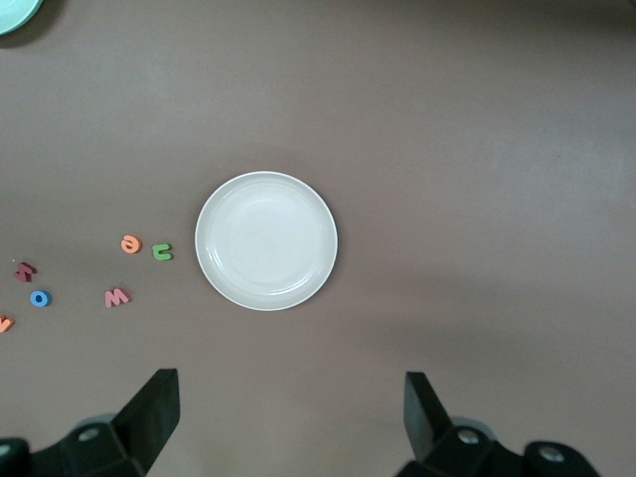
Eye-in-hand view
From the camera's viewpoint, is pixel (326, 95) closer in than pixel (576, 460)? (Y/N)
N
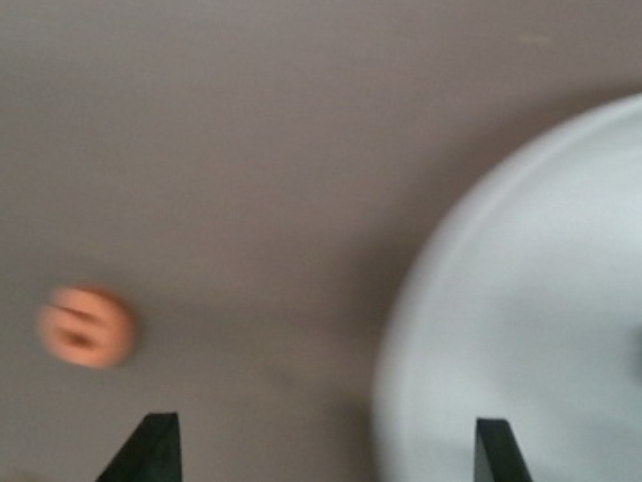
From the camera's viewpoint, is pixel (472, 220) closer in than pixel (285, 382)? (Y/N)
Y
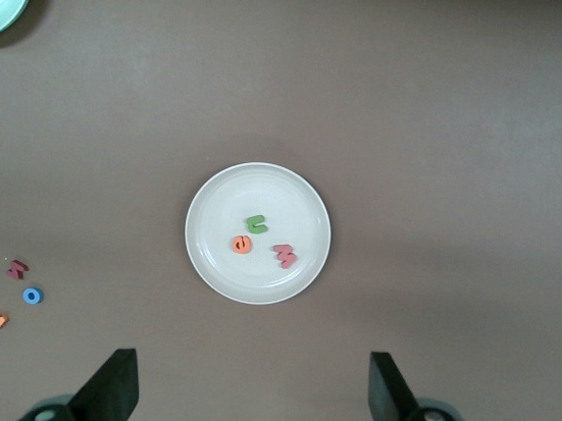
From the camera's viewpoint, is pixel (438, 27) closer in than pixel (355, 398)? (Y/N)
Y
